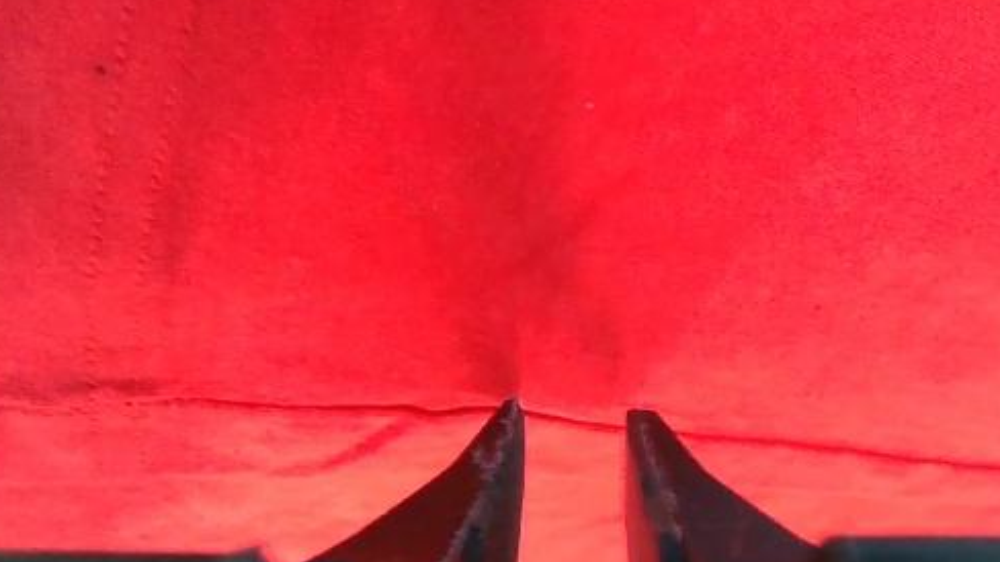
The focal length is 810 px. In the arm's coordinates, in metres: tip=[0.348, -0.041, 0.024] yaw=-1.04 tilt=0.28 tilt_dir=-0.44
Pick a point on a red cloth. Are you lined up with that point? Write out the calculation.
Red cloth: pixel (824, 144)
Where the gripper would land: (567, 386)
Error right in the picture ≈ 0.044 m
Error up in the picture ≈ 0.049 m
Picture right, in the arm's axes = (cos(yaw), sin(yaw)) = (cos(-1.04), sin(-1.04)) = (0.506, -0.862)
Picture up, in the arm's axes = (-sin(yaw), cos(yaw)) = (0.862, 0.506)
Move = error right * picture right + error up * picture up = 0.044 * (0.506, -0.862) + 0.049 * (0.862, 0.506) = (0.065, -0.013) m
New position = tip + move = (0.348, -0.041) + (0.065, -0.013) = (0.413, -0.054) m
Distance to move = sqrt(0.065^2 + (-0.013)^2) = 0.066 m
Lined up (within 0.02 m)? 0.066 >= 0.02, so no
